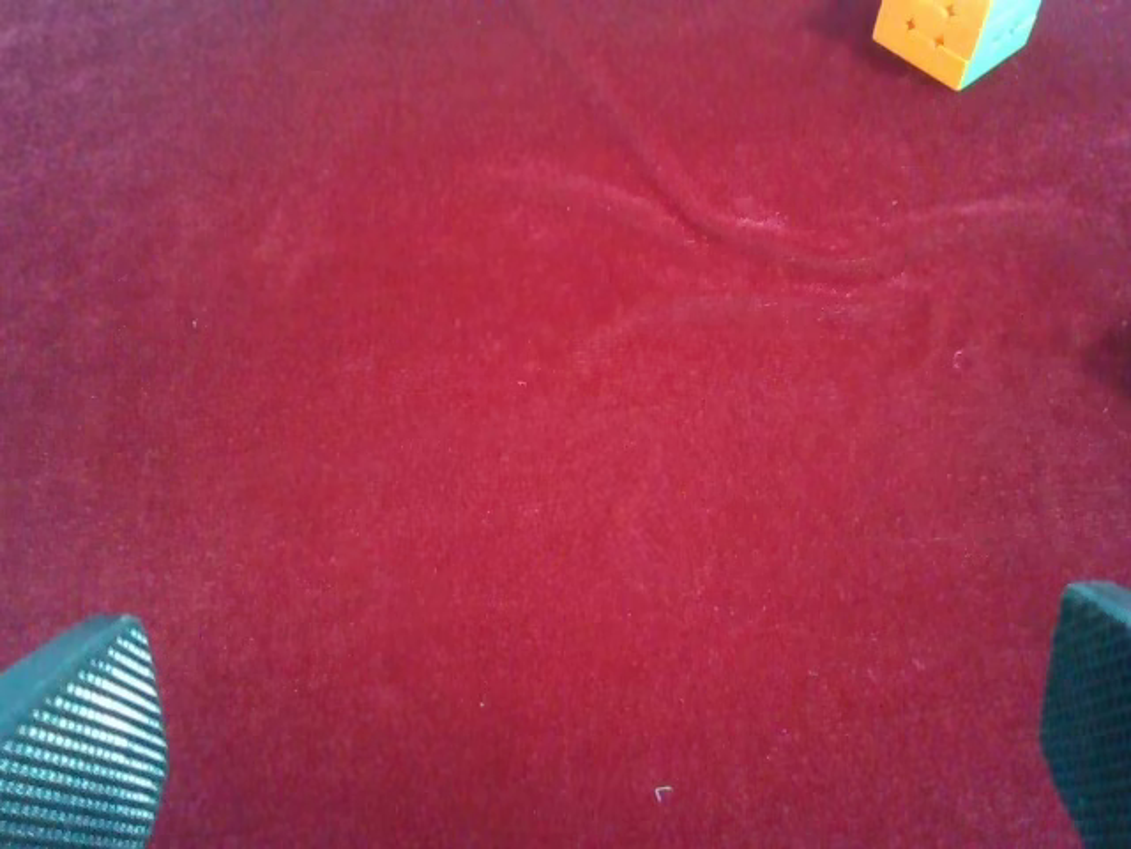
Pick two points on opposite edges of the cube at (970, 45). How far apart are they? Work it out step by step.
Real size ≈ 7.1 cm
Opposite edges: (882, 45), (1022, 45)
Apparent size = 1022 − 882 = 140 px
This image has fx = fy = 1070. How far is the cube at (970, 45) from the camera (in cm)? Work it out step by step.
Distance from the camera = focal length × real size ÷ apparent size = 1070 × 7.1 ÷ 140 = 54.3 cm
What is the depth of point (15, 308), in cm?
46.3
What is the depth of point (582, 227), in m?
0.495
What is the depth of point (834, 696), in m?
0.373
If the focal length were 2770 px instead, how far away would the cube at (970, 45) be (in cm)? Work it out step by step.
Distance from the camera = focal length × real size ÷ apparent size = 2770 × 7.1 ÷ 140 = 140.5 cm
